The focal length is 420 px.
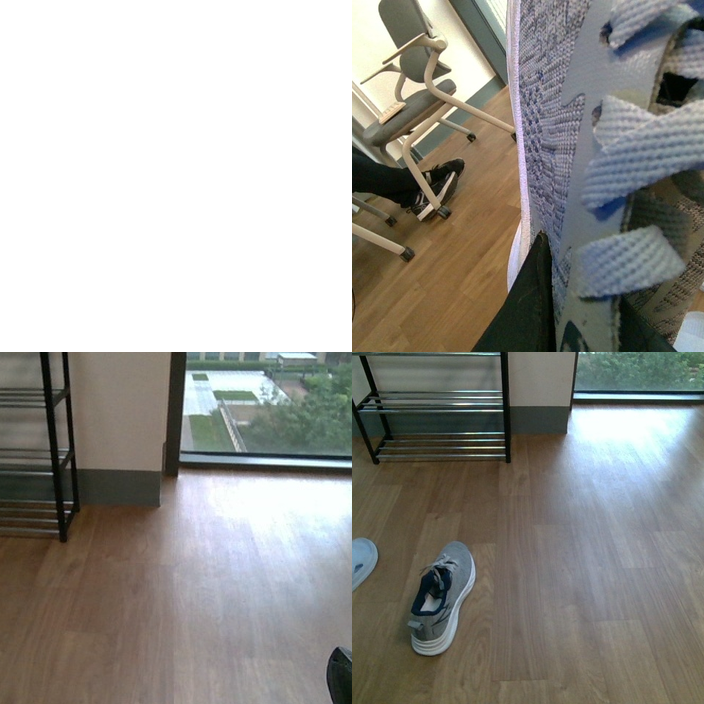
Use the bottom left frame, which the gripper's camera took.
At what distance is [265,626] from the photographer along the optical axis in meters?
0.877

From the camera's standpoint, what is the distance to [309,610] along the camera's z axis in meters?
0.930

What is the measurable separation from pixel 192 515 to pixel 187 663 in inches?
24.14

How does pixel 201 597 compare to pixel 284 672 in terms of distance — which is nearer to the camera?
pixel 284 672

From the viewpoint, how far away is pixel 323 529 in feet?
4.180

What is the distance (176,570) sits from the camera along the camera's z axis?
1.038 meters

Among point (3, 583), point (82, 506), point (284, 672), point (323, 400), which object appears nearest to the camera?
point (284, 672)

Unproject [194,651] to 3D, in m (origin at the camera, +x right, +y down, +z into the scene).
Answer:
(0.035, 0.235, 0.798)

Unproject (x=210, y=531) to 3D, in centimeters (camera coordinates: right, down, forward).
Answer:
(9.5, 1.2, 122.7)

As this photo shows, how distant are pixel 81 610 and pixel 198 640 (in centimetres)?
25.6

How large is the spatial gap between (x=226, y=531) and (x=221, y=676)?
549mm

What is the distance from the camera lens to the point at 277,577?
1.040 meters

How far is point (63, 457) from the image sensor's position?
4.019 feet

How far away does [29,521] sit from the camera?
1.201 m

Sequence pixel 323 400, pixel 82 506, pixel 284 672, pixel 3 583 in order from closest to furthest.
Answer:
pixel 284 672
pixel 3 583
pixel 82 506
pixel 323 400

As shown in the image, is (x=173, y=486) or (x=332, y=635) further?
(x=173, y=486)

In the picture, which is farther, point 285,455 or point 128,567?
point 285,455

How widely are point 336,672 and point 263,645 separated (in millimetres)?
764

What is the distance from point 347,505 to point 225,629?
770mm

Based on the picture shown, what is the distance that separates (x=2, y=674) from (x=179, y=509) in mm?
782

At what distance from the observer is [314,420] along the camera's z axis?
1.709 m

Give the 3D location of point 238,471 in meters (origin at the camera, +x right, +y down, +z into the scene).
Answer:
(0.228, -0.211, 1.658)

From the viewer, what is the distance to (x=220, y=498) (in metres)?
1.432
